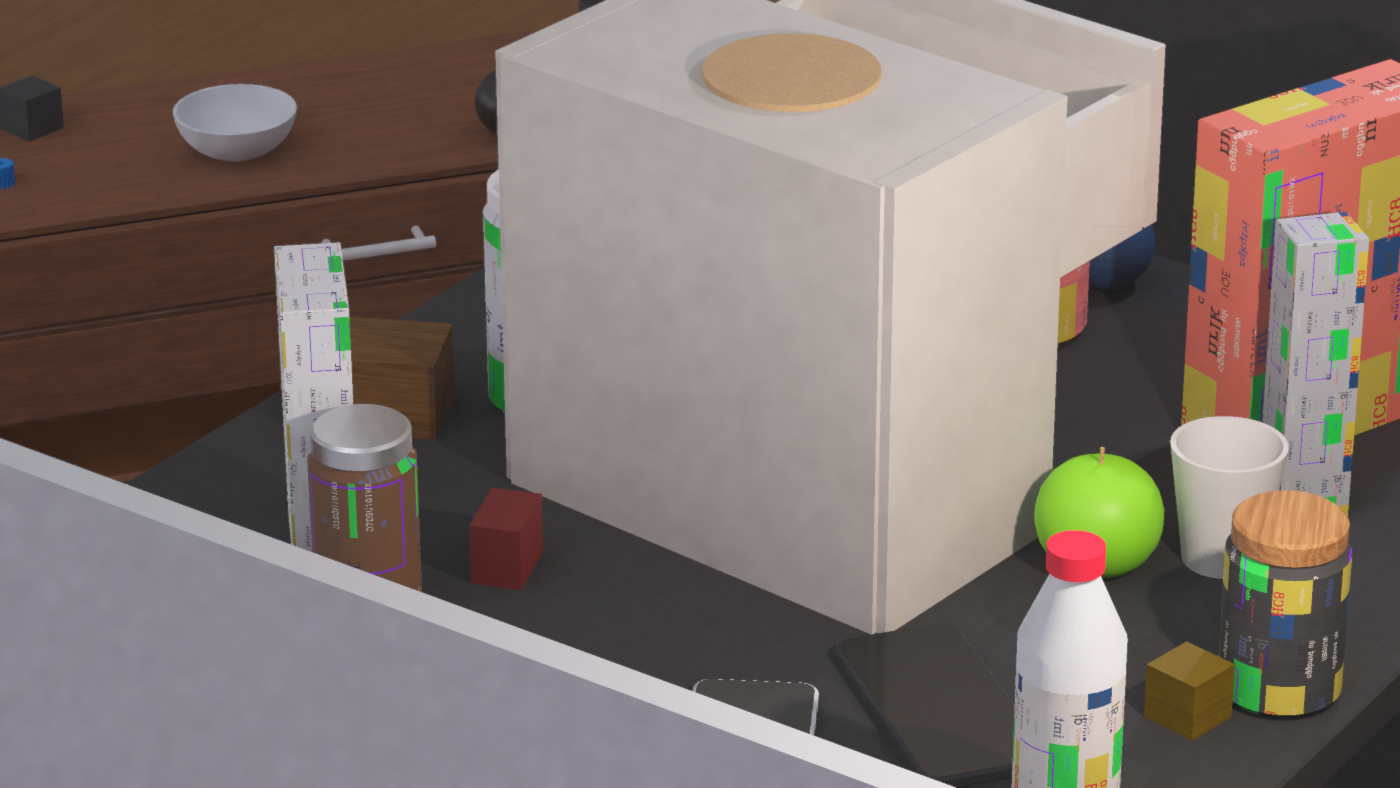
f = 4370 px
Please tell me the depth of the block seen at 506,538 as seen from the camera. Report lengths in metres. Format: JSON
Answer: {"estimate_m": 2.50}
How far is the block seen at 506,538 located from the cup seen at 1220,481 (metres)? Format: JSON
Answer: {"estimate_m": 0.41}
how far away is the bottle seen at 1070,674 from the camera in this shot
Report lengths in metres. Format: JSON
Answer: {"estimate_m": 2.21}
